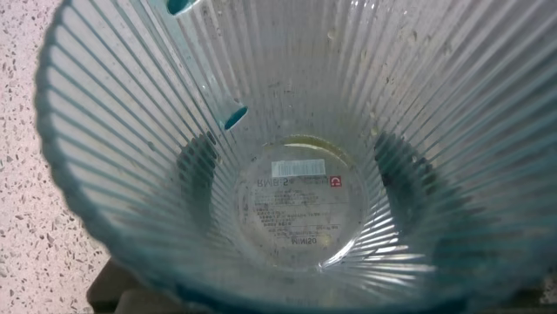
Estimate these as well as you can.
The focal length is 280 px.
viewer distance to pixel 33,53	181 mm.
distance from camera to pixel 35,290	176 mm.
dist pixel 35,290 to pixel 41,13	177 mm.
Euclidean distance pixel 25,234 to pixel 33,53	117 mm.
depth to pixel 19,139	181 mm.
